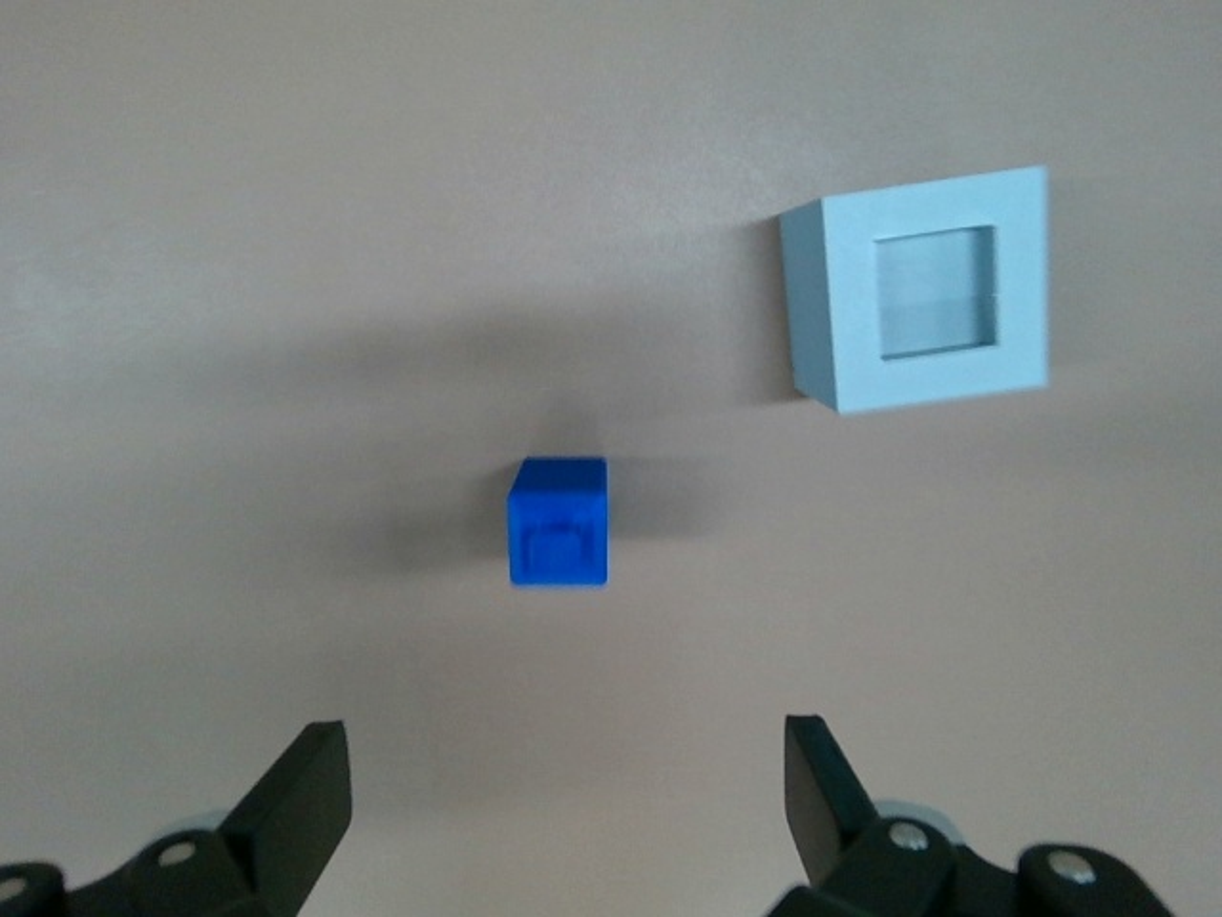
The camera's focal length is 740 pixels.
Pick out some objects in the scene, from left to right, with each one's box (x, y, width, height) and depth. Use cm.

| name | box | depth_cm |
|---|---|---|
| blue cube | [506, 457, 103, 129] | 31.7 |
| light blue square block | [781, 166, 267, 247] | 30.5 |

